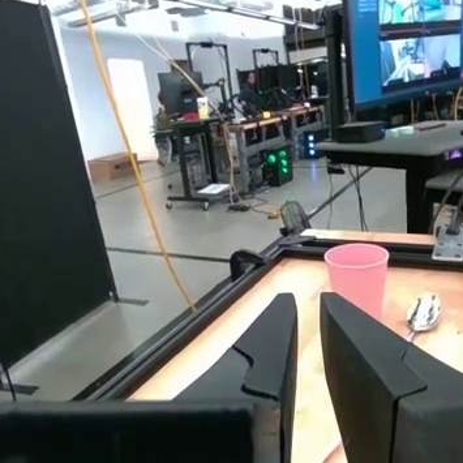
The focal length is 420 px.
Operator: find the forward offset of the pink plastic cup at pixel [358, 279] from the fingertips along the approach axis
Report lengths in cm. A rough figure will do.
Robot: 38
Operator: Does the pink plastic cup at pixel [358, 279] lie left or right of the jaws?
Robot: right
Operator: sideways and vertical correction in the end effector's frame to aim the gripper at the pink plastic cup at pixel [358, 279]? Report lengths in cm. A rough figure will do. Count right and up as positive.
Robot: 11, -18
